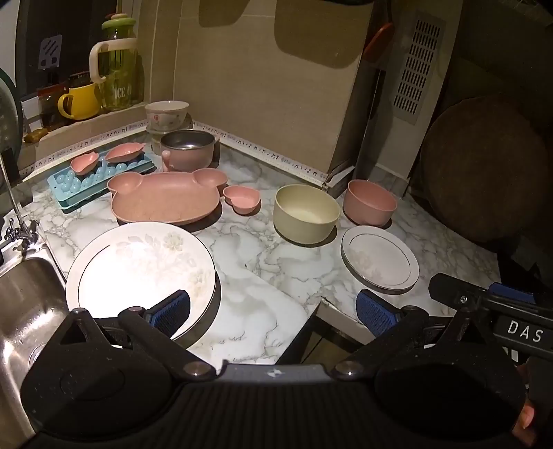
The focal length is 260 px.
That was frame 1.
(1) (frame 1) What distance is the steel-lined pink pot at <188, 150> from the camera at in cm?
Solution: about 50 centimetres
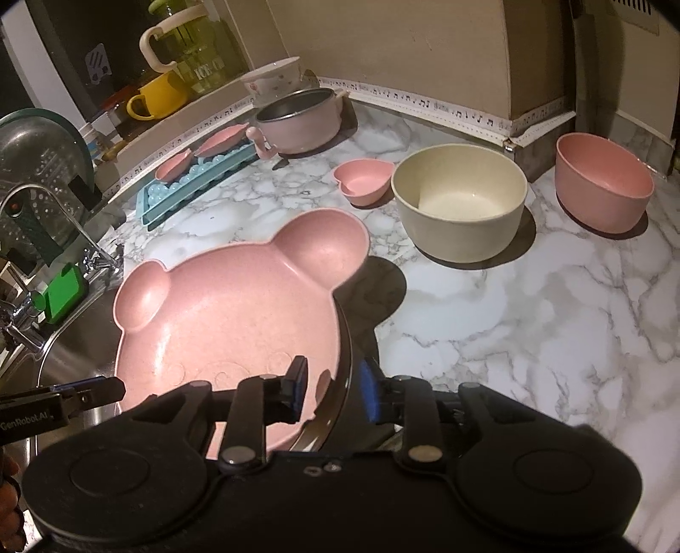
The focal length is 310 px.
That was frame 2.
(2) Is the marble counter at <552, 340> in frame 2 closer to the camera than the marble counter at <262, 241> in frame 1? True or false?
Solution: true
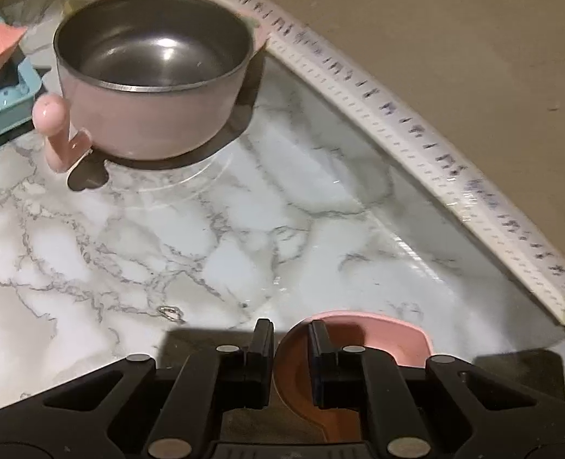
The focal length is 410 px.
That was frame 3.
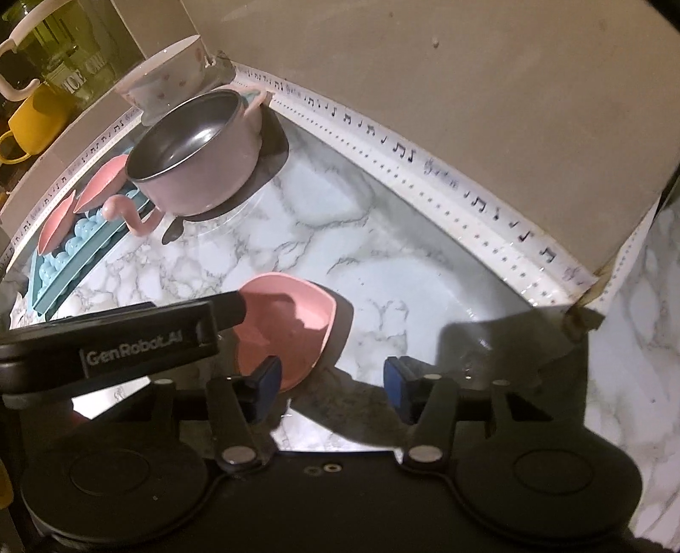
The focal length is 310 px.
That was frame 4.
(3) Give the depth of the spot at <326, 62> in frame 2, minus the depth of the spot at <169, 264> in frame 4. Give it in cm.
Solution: 17 centimetres
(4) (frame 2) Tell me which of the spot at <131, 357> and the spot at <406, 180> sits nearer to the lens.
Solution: the spot at <131, 357>
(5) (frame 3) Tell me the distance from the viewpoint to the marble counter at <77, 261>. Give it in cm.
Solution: about 21 centimetres
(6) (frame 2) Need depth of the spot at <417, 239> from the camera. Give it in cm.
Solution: about 25 centimetres
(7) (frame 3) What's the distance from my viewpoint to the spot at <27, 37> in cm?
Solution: about 29 centimetres
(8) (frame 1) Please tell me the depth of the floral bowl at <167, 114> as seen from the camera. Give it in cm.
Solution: about 53 centimetres
